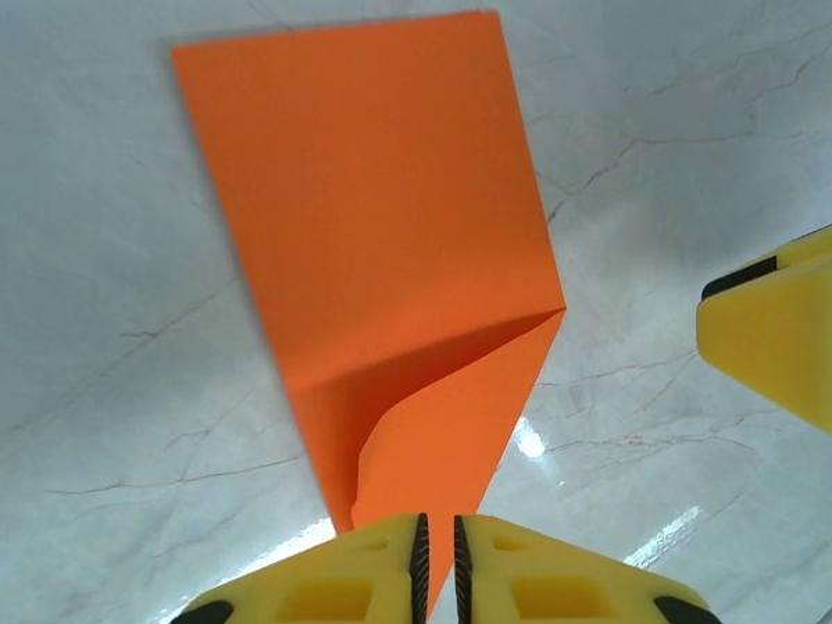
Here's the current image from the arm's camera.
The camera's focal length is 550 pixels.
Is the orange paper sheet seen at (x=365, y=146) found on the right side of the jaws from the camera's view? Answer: No.
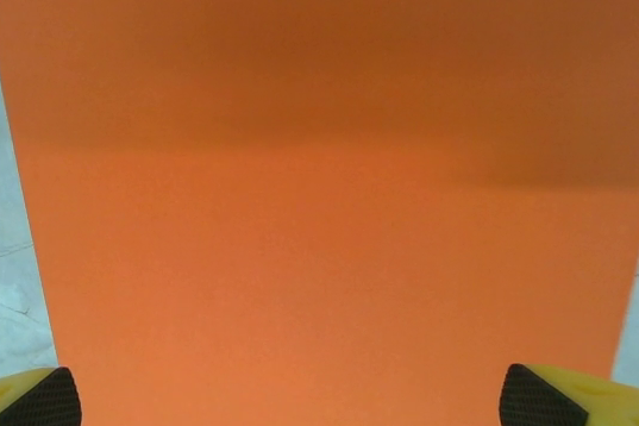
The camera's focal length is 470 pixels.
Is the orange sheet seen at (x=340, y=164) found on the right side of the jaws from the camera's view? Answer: Yes.
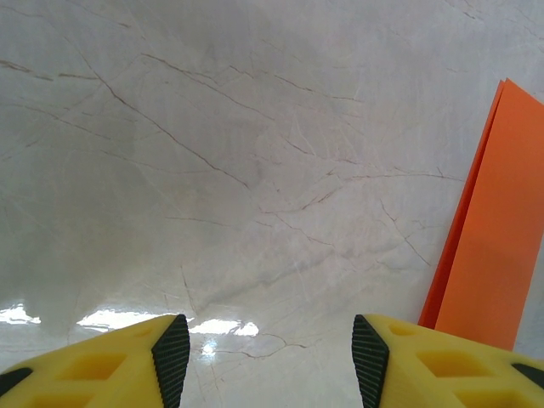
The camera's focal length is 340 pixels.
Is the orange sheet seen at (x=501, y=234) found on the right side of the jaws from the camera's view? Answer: Yes.
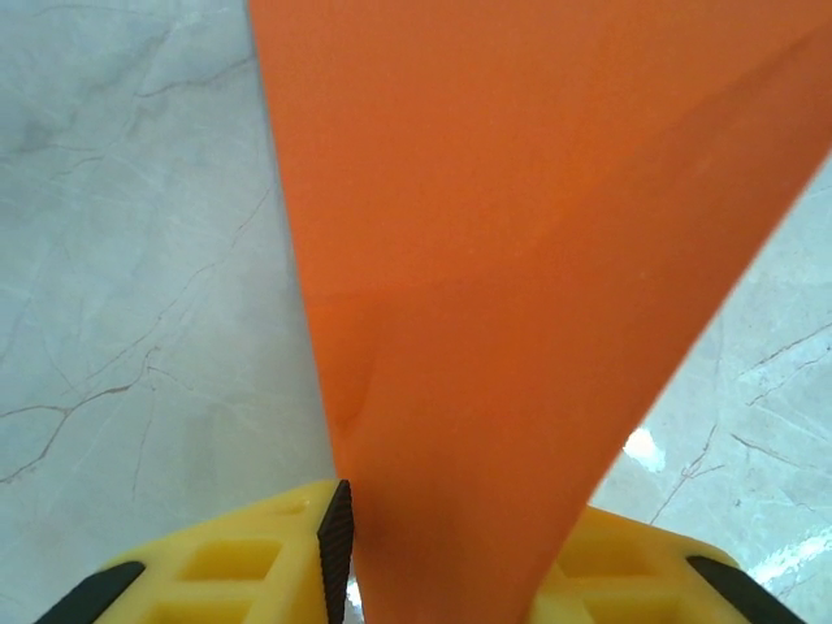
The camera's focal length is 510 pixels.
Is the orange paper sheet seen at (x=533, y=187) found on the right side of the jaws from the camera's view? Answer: Yes.
